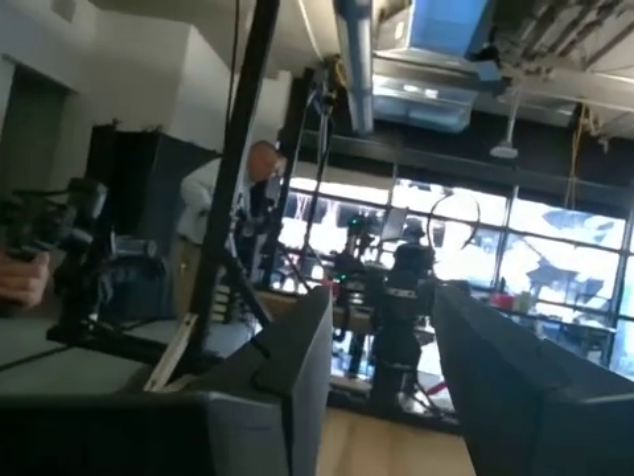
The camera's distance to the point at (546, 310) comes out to 4.33 m.
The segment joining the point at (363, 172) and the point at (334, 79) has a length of 1.06 m.
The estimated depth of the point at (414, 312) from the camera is 0.61 m.
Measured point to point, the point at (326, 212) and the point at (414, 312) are 3.96 m apart.
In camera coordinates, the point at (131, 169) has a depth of 3.88 m.
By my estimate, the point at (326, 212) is 4.55 m from the camera.
